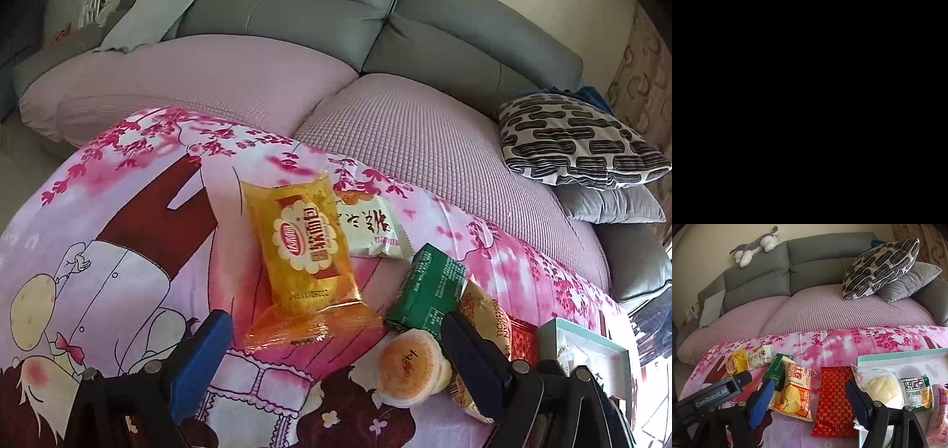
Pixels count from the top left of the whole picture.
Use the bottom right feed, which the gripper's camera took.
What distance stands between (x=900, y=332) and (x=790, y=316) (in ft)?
1.17

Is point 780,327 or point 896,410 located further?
point 780,327

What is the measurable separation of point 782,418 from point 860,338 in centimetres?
22.2

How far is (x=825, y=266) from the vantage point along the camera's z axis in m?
0.73

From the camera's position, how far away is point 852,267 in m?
0.43

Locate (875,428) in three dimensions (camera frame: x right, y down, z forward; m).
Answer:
(0.039, 0.052, 0.043)

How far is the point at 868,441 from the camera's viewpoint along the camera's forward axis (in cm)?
3.6

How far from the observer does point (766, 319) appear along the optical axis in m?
0.55

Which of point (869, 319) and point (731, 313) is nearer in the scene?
point (869, 319)

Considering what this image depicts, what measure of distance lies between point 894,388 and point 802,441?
138mm

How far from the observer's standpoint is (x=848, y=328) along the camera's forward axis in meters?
0.31

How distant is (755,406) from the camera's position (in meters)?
0.07

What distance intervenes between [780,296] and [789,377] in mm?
791

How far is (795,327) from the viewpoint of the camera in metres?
0.36

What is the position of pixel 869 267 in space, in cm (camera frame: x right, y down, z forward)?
(22.2, -26.6, 34.4)

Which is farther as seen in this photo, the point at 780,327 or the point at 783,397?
the point at 780,327

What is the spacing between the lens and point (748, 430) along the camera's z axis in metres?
0.04
